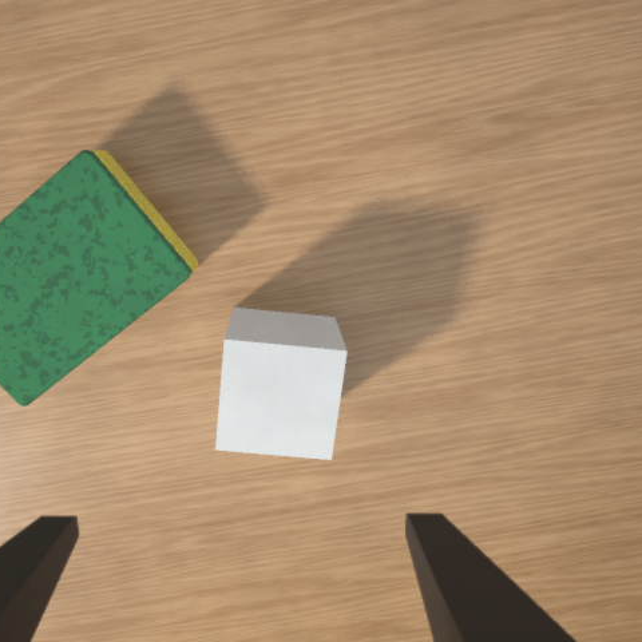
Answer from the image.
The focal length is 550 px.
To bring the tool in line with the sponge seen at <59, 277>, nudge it left.
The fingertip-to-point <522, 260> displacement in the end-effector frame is 13 centimetres right, 2 centimetres up and 19 centimetres forward.
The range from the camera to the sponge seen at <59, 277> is 26 centimetres.
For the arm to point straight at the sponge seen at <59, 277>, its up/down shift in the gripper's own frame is 2 centimetres up.
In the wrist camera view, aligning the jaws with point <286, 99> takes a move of 1 centimetre right and 10 centimetres up.
